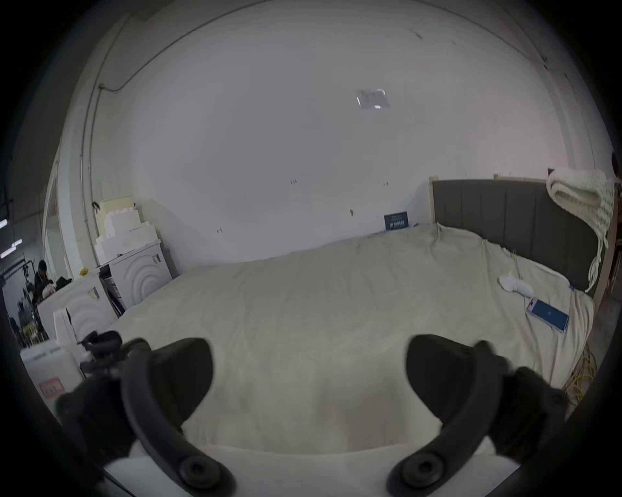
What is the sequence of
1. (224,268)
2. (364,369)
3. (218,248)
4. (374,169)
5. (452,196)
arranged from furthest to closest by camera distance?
(218,248) > (224,268) > (374,169) > (452,196) > (364,369)

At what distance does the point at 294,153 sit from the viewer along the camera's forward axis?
111.0 centimetres

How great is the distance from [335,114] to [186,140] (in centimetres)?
116.2

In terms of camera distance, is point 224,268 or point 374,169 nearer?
point 374,169

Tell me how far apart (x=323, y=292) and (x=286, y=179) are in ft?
2.75

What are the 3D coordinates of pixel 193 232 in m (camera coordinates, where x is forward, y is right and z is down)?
(1.311, -0.969, -0.136)

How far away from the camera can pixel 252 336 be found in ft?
1.57

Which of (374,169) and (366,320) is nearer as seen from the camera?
(366,320)

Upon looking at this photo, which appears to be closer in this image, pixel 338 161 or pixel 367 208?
pixel 338 161

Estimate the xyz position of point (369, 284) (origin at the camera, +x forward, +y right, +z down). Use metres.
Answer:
(0.610, 0.201, 0.124)

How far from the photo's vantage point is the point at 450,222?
34.32 inches

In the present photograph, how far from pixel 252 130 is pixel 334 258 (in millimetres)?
1021

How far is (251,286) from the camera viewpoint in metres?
0.81

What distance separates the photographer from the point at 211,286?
2.957 ft

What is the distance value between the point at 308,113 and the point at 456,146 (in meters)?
1.14

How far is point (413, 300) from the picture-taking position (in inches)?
18.30

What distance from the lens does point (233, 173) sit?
3.825ft

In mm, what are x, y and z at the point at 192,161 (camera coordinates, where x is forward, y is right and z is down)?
(1140, -923, -682)

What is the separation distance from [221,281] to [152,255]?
80.6 cm

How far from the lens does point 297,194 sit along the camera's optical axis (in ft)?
3.90

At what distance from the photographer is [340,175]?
113.8 centimetres

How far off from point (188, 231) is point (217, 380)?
1.35 meters

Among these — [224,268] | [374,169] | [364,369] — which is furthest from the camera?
[224,268]
